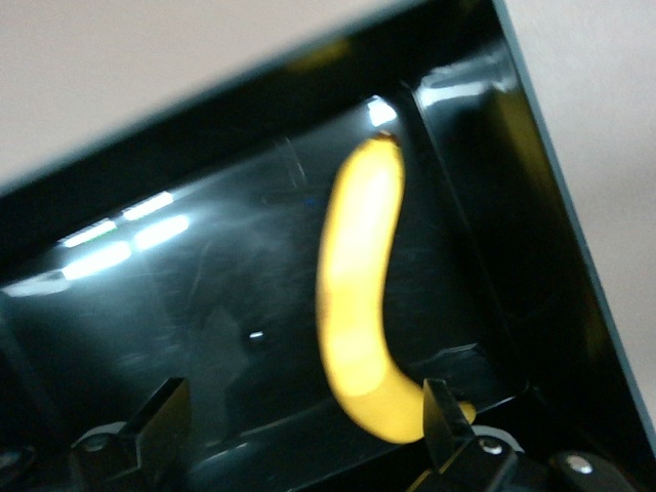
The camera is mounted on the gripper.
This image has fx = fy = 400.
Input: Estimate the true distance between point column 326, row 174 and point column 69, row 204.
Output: 14.0 cm
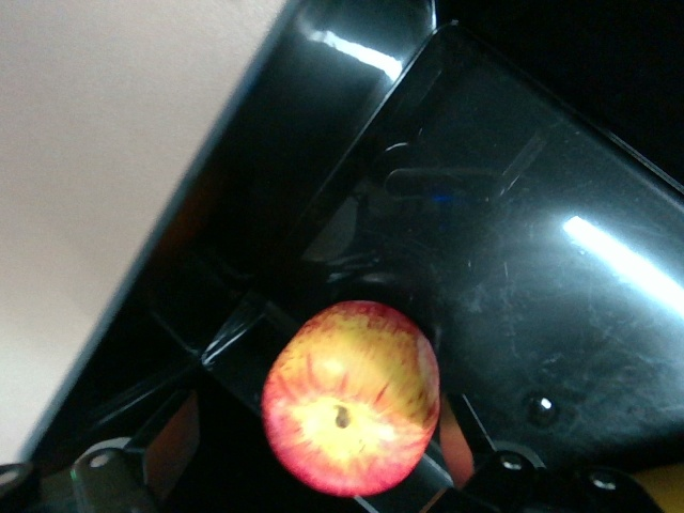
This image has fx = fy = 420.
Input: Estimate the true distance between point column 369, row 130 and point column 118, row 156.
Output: 14.5 cm
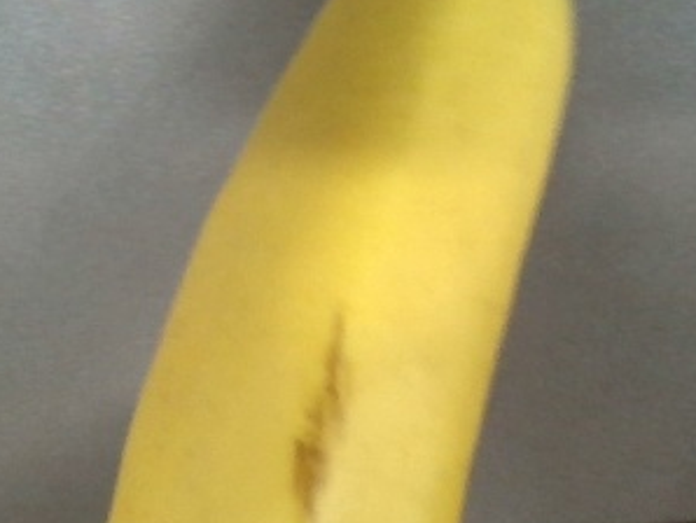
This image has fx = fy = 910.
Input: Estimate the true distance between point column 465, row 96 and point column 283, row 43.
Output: 6.2 cm
